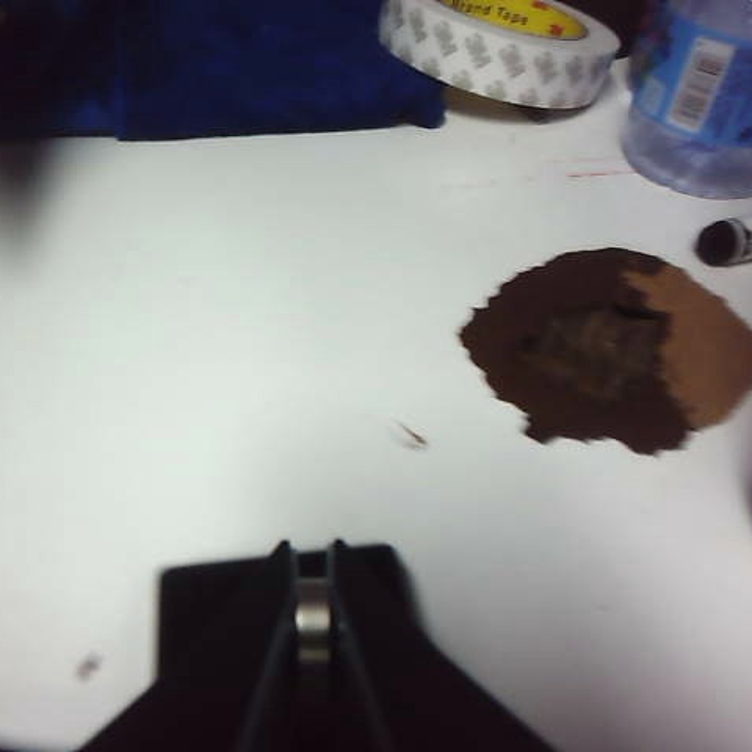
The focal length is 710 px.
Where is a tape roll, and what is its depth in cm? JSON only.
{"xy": [494, 50], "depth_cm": 30.8}
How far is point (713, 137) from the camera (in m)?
0.28
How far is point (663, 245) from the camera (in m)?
0.27
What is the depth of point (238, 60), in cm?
31.1
